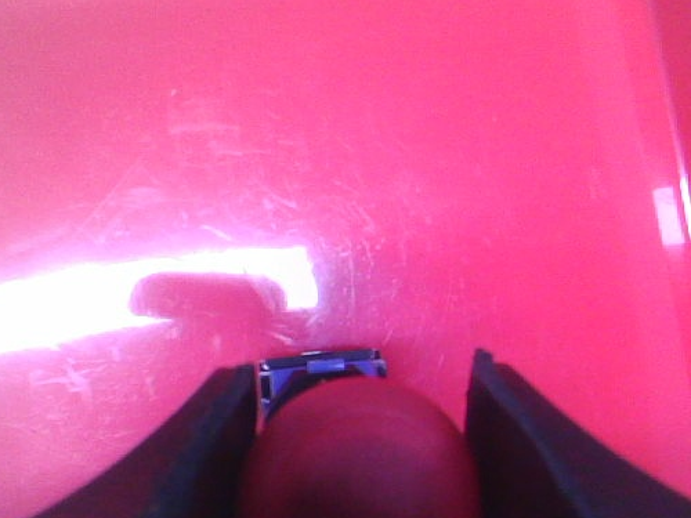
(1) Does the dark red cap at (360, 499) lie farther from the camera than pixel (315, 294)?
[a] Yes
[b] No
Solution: [b] No
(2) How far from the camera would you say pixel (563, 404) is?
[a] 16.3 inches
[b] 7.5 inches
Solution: [b] 7.5 inches
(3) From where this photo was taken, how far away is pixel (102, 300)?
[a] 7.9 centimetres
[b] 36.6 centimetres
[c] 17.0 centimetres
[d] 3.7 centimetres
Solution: [c] 17.0 centimetres
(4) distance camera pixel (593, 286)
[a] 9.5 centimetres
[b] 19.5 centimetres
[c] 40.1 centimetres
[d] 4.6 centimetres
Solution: [b] 19.5 centimetres
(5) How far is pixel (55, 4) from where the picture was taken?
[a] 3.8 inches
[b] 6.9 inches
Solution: [b] 6.9 inches
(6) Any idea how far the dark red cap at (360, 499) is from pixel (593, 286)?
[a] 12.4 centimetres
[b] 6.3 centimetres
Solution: [a] 12.4 centimetres
